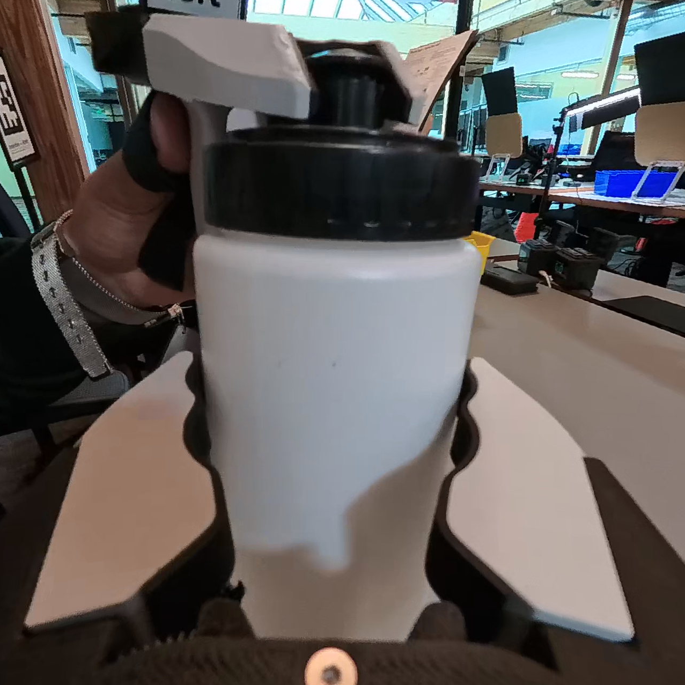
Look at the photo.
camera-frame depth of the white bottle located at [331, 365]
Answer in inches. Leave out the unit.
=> 3.6
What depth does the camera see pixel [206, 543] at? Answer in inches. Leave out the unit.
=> 2.6
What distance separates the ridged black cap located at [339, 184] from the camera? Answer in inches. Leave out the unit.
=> 3.2
